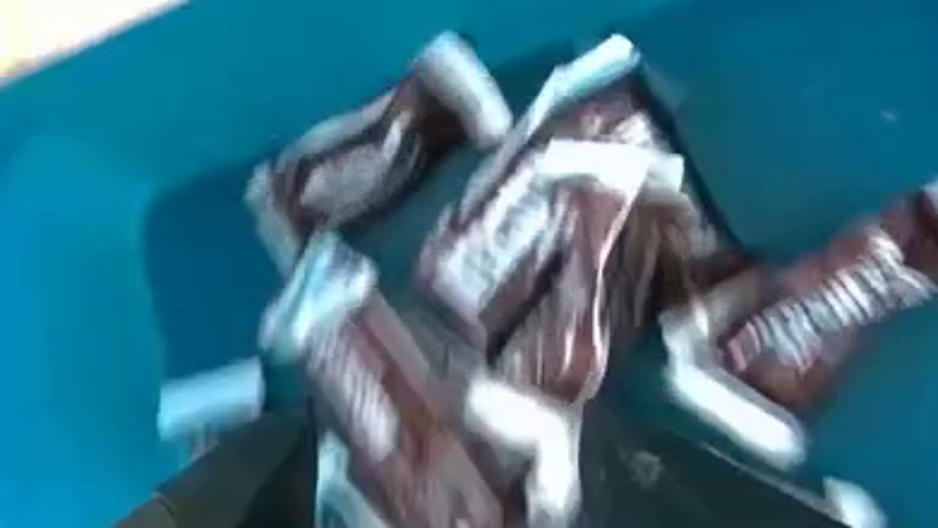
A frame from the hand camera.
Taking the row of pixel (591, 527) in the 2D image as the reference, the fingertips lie above it.
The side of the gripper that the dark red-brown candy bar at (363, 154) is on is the left.
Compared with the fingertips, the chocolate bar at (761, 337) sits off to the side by 7 cm right.
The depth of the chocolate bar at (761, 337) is 17 cm.
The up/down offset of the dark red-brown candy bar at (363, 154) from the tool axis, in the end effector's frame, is 2 cm up.
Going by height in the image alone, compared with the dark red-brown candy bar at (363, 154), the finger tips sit lower.
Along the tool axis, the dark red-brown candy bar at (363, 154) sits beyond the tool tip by 11 cm.
